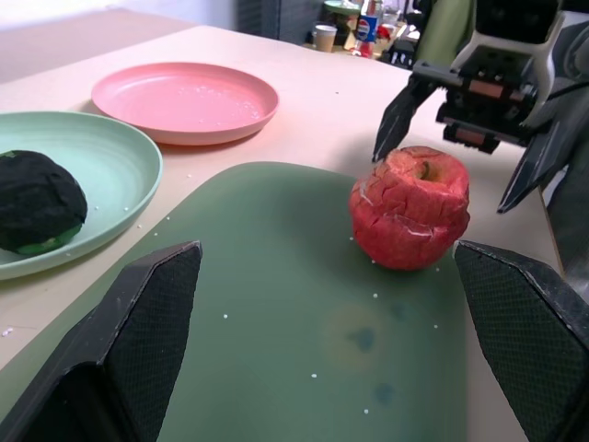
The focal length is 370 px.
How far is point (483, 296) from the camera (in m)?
0.087
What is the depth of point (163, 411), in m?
0.072
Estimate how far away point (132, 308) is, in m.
0.064
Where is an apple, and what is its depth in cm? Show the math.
Pixel: (409, 207)
Edge pixels: (364, 250), (462, 165)
Apparent size = √((462 − 364)² + (250 − 165)²) = 130 px
Real size ≈ 7.8 cm
Distance = focal length × real size ÷ apparent size = 370 × 7.8 ÷ 130 = 22.2 cm
